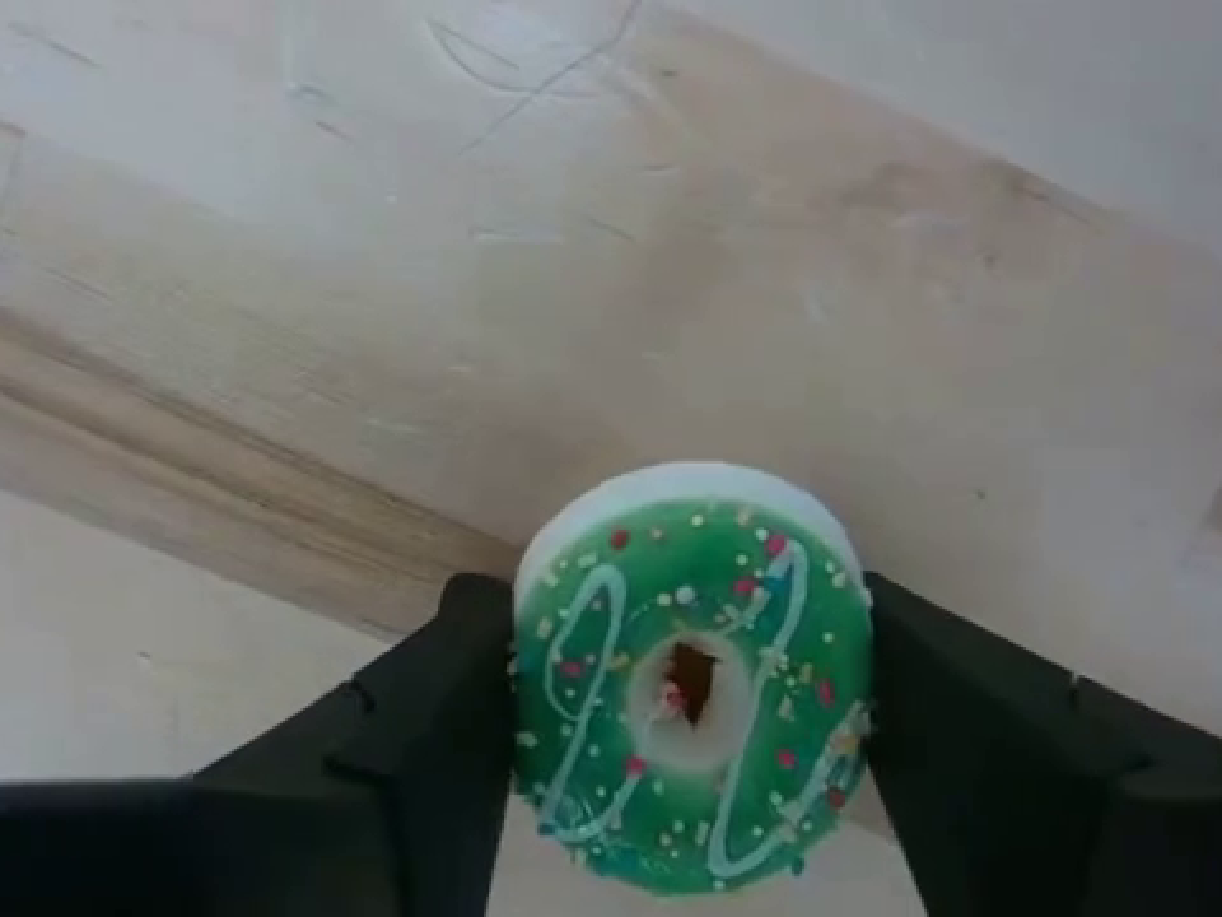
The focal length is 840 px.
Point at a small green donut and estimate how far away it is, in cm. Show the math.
Location: (693, 622)
Edge pixels: (515, 678), (869, 678)
Apparent size = 869 - 515 = 354 px
True size ≈ 3.8 cm
Distance from the camera = focal length * true size / apparent size = 840 * 3.8 / 354 = 9.0 cm
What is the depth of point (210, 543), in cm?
10.0
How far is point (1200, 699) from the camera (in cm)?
10.6
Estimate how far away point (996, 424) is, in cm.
10.0
